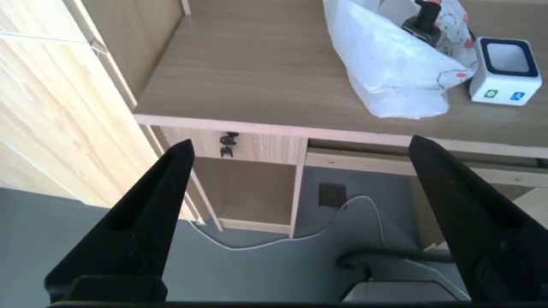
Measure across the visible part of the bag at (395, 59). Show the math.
Physical size ≈ 23.5 cm
Edge pixels: (342, 59), (476, 59)
Size in the image = 476 - 342 = 134 px
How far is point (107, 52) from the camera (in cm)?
46.9
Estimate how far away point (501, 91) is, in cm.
50.4
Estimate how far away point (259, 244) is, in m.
1.09
